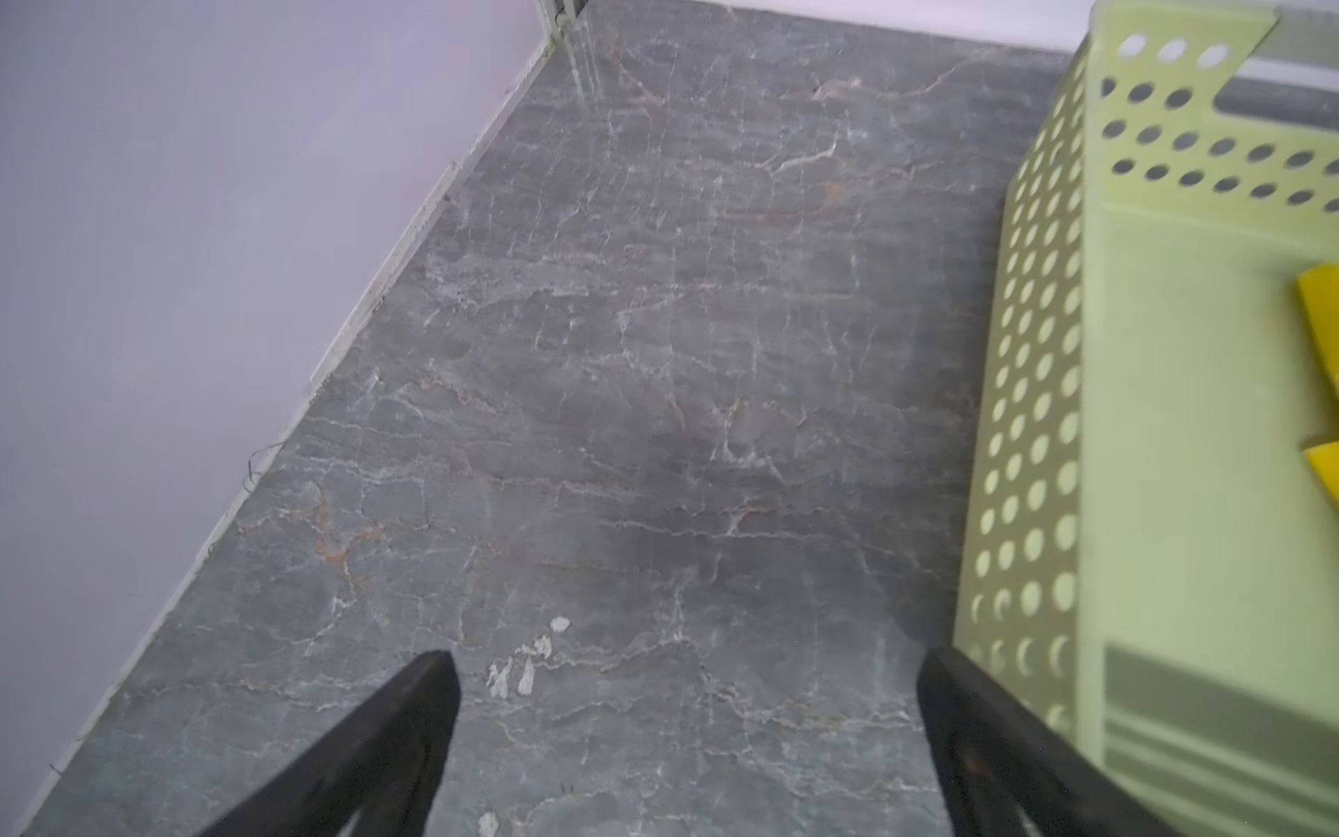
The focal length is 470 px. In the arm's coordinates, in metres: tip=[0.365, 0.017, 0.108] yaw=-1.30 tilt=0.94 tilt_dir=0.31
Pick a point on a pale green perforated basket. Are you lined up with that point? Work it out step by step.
Pale green perforated basket: at (1151, 588)
Where the gripper would land if lowered vertically: (685, 677)
Gap right in the picture ≈ 0.176 m
Gap up in the picture ≈ 0.026 m
Picture right, in the arm's axes = (cos(yaw), sin(yaw)) = (cos(-1.30), sin(-1.30)) = (0.267, -0.964)
Picture up, in the arm's axes = (-sin(yaw), cos(yaw)) = (0.964, 0.267)
Move = gap right · picture right + gap up · picture up = 0.176 · (0.267, -0.964) + 0.026 · (0.964, 0.267) = (0.072, -0.163) m
Goal = tip + move = (0.365, 0.017) + (0.072, -0.163) = (0.437, -0.146) m
Distance to move = √(0.072² + (-0.163)²) = 0.178 m
Lined up (within 0.02 m)? 0.178 ≥ 0.02, so no
